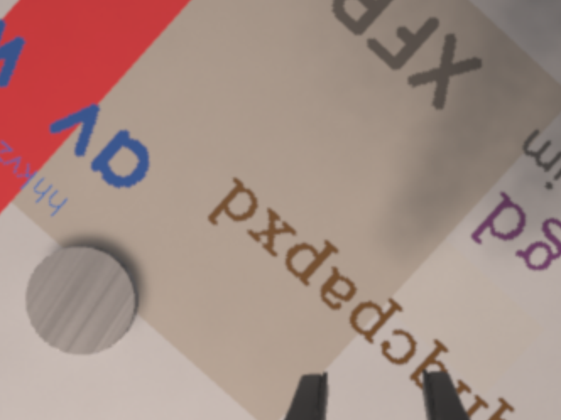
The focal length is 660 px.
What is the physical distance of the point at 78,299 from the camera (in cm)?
13.4

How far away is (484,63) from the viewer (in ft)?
0.417

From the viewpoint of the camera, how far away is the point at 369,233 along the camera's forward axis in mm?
130

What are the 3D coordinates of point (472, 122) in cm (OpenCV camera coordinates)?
(3.8, -1.7, 12.8)

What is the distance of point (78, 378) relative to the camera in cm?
13.7

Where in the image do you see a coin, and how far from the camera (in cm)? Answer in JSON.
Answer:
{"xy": [81, 301], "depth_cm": 13.4}

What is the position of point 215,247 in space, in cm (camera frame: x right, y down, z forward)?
(-1.3, 0.7, 13.3)

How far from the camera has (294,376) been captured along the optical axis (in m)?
0.132

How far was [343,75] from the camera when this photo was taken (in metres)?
0.130

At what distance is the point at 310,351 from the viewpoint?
0.431 ft

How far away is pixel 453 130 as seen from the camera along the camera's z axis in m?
0.128
